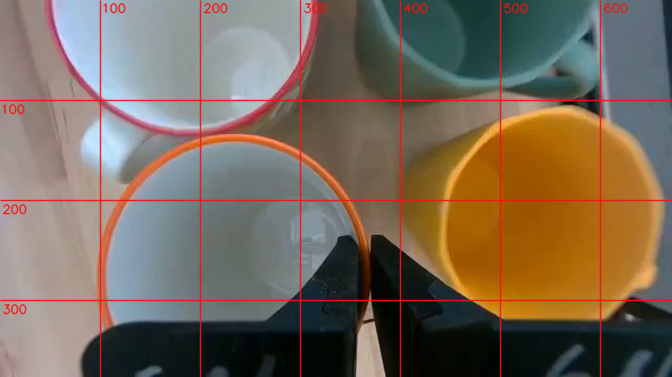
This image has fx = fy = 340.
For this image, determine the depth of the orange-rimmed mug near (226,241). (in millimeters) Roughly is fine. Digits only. 141
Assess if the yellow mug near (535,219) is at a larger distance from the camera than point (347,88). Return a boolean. false
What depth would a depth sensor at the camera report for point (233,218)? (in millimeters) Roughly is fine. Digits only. 139
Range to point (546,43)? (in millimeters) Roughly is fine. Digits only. 135
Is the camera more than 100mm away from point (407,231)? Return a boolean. true
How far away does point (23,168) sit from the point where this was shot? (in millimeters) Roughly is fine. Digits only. 253
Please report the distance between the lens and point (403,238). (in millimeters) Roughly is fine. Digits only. 229
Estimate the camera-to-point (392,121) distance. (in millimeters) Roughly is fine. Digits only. 225
